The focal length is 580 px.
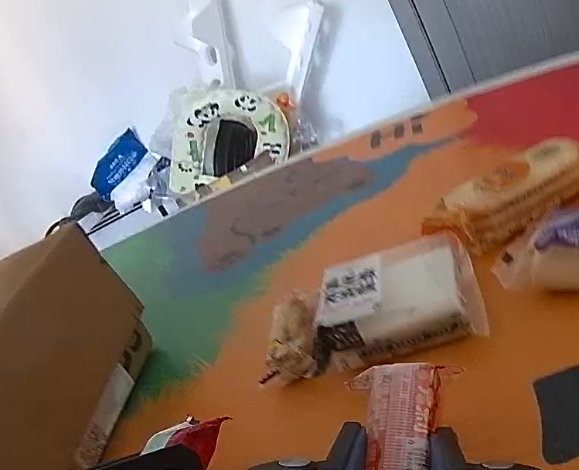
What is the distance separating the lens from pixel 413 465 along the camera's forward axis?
0.12 meters

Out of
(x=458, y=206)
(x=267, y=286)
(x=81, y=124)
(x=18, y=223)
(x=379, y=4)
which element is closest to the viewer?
(x=458, y=206)

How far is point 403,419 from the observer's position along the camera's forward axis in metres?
0.13

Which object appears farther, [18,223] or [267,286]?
[18,223]

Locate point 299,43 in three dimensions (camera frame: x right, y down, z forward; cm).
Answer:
(1.6, -60.9, 177.9)

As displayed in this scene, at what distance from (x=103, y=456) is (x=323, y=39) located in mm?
1750

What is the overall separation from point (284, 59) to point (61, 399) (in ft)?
5.76

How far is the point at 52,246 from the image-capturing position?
32.0 cm

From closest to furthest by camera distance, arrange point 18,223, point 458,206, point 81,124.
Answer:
point 458,206, point 81,124, point 18,223

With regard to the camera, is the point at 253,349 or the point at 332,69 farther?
the point at 332,69

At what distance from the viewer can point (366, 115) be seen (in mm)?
1960

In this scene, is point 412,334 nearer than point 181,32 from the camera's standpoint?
Yes

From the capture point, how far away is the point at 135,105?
6.894 feet

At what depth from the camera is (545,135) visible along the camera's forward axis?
360mm

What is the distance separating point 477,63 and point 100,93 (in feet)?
4.49

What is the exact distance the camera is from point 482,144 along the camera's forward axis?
0.39 metres

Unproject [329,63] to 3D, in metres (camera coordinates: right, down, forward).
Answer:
(0.120, -0.578, 1.894)

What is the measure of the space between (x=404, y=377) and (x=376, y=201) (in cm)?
26.1

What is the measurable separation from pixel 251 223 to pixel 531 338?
0.991 ft

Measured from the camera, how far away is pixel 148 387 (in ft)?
1.12

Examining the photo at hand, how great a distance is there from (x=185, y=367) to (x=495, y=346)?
0.19m

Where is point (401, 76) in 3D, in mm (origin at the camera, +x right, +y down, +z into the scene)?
(359, -535, 1869)

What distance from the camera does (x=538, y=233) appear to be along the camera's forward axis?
0.22 m
